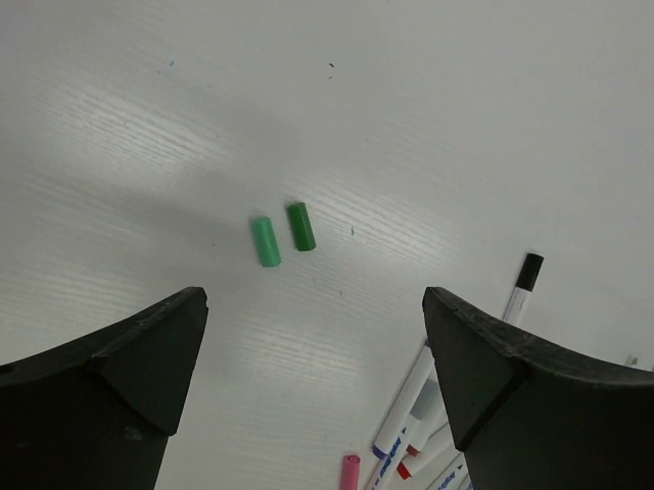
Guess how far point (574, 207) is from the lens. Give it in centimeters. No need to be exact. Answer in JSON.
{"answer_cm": 33}
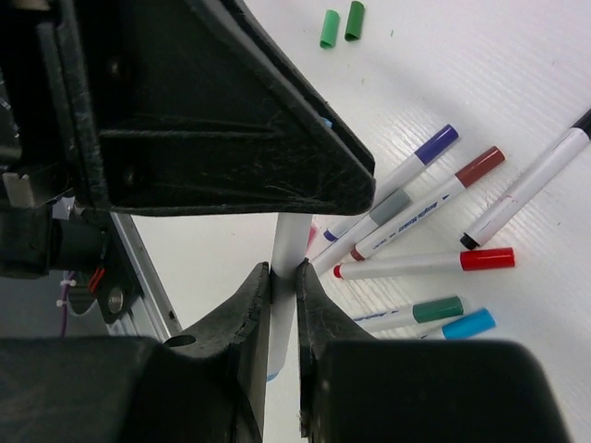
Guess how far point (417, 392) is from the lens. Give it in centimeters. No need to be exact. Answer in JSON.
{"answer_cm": 3}
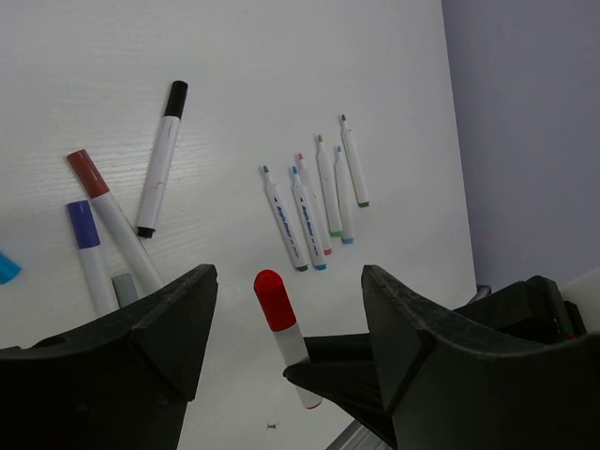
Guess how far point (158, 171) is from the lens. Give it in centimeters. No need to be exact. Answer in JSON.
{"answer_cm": 26}
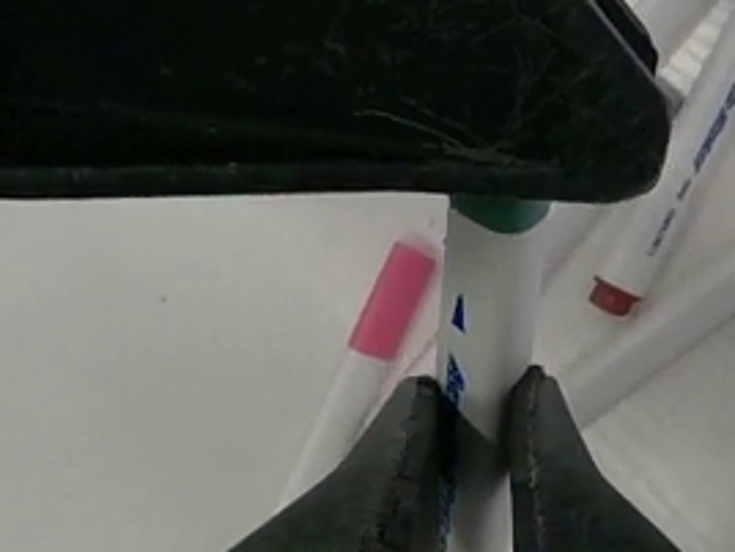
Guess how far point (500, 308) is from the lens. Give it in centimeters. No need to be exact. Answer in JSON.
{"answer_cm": 14}
